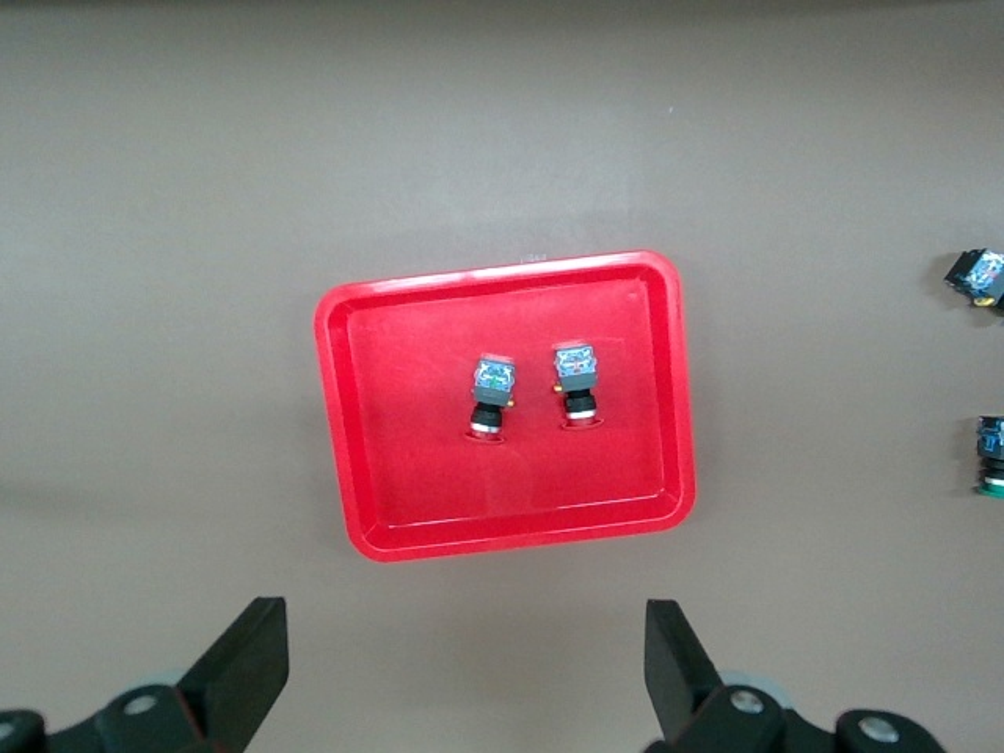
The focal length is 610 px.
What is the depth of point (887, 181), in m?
0.56
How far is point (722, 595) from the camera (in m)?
0.62
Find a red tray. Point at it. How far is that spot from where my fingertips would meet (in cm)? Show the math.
Where the fingertips would meet: pixel (468, 613), depth ≈ 16.4 cm
Red tray: pixel (427, 493), depth ≈ 59.7 cm
Forward = object depth - fingertip depth = 59.7 - 16.4 = 43.3 cm
Right of the fingertips ≈ -6.8 cm
Down from the fingertips ≈ 4.6 cm
Total distance = √(forward² + right² + down²) = √(43.3² + (-6.8)² + 4.6²) = 44.1 cm
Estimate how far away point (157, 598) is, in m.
0.61
